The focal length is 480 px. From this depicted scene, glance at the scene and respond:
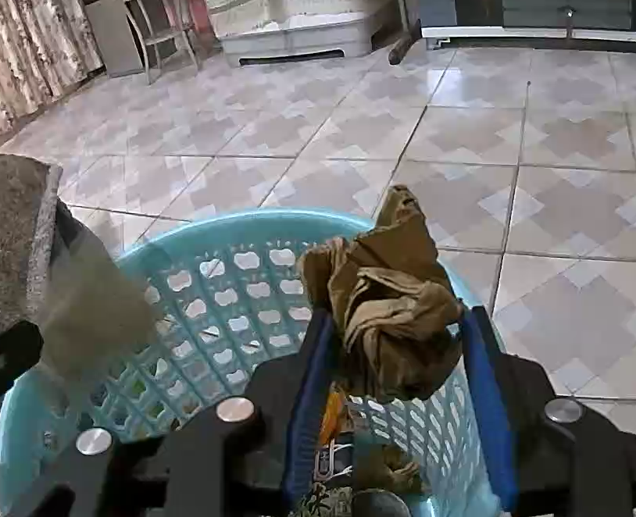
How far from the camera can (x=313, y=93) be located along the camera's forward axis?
1674 mm

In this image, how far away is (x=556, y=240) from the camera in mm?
872

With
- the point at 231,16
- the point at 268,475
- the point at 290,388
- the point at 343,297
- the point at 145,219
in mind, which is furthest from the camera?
the point at 231,16

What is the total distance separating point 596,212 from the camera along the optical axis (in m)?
0.891

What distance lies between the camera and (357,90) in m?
1.607

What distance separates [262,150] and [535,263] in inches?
35.11

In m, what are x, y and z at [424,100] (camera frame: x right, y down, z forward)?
(0.332, -0.499, 1.440)

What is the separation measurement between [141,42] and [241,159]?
1585mm

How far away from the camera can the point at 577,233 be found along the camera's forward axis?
866 millimetres

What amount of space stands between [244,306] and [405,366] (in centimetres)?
21.8

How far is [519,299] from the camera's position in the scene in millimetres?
799

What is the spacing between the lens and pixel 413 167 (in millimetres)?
1174

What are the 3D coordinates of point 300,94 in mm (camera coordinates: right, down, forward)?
(-74, -590, 1686)

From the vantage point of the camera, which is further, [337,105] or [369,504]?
[337,105]

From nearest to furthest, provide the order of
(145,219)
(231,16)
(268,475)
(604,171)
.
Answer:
(268,475), (604,171), (145,219), (231,16)

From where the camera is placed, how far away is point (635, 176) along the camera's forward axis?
0.933 meters

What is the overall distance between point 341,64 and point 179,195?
3.010ft

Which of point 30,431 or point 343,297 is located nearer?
point 343,297

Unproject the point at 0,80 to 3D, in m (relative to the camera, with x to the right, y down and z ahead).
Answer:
(-1.909, -0.930, 2.225)

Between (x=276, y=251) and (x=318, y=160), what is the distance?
1051 mm

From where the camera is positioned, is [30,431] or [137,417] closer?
[30,431]

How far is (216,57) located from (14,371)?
2.500 metres

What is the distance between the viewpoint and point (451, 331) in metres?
0.117
